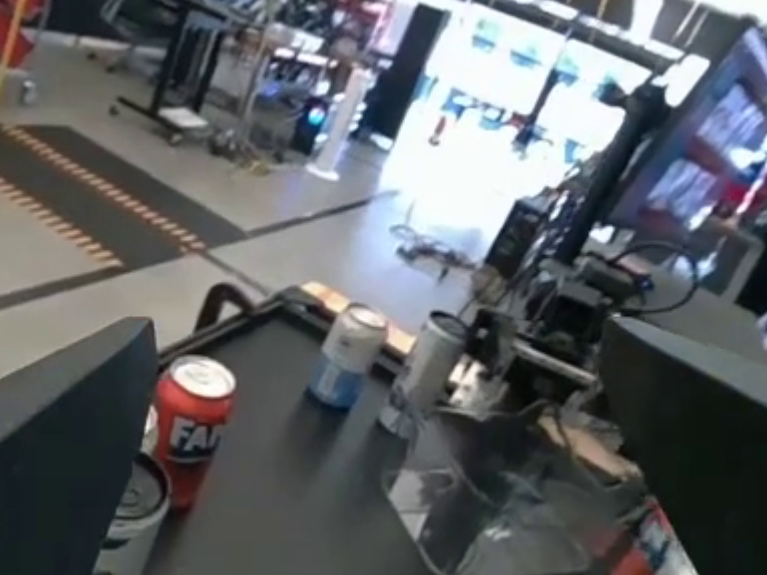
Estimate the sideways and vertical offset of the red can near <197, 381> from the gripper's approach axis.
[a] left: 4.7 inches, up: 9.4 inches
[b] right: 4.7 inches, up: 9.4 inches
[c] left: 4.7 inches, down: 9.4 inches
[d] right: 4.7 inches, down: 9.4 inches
[c] left: 4.7 inches, down: 9.4 inches
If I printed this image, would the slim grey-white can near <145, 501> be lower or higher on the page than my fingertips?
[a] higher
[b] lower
[b] lower
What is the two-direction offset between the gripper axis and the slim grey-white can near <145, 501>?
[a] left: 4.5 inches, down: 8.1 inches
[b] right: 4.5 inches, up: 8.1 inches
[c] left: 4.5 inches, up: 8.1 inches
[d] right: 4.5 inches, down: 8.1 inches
[a] left: 4.5 inches, down: 8.1 inches
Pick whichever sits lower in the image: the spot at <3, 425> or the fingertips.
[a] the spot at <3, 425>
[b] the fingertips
[a] the spot at <3, 425>
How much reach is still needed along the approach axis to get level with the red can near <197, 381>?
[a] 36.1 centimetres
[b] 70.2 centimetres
[a] 36.1 centimetres
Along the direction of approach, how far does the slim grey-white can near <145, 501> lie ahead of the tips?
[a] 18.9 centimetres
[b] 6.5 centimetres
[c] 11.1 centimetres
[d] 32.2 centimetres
[a] 18.9 centimetres
